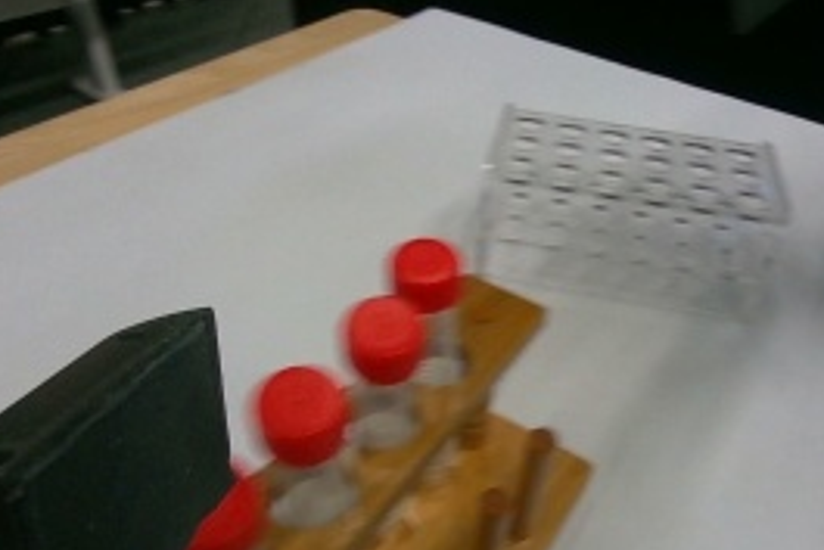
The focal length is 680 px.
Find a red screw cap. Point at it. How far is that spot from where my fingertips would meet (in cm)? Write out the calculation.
Where the fingertips would meet: at (545, 356), depth ≈ 11.4 cm
Red screw cap: at (384, 324), depth ≈ 16.6 cm
Ahead = object depth - fingertip depth = 16.6 - 11.4 = 5.2 cm
Right of the fingertips ≈ -3.5 cm
Down from the fingertips ≈ -0.4 cm
Total distance = √(ahead² + right² + down²) = √(5.2² + (-3.5)² + (-0.4)²) = 6.3 cm
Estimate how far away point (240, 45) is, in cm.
212.1
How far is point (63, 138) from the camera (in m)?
0.508
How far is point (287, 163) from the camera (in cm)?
47.0
